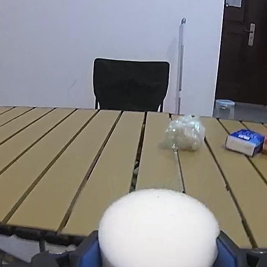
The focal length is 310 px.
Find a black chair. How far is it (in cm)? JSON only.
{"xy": [131, 84], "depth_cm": 143.4}
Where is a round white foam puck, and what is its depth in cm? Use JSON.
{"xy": [158, 251], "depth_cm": 12.1}
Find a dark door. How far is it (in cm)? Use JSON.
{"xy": [248, 28], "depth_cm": 387.1}
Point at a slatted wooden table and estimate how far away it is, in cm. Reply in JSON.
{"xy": [36, 167], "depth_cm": 40.0}
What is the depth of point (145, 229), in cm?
12.7
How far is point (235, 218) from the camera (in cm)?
31.5
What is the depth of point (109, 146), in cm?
50.5
